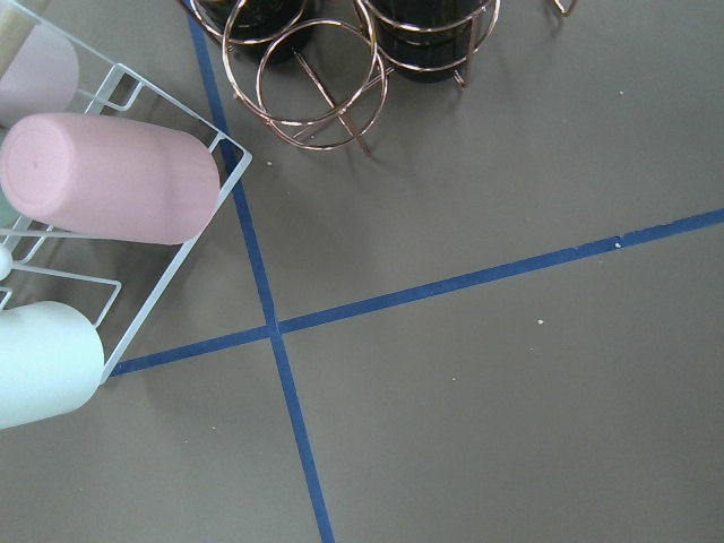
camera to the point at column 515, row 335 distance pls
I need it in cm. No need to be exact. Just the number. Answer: 39
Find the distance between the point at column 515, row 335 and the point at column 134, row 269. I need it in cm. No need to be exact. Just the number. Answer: 31
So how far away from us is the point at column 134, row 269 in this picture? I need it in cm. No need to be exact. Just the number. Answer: 43
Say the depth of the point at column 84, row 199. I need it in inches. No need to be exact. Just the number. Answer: 10
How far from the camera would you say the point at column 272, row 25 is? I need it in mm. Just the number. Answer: 361
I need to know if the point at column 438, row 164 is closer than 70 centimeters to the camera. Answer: yes
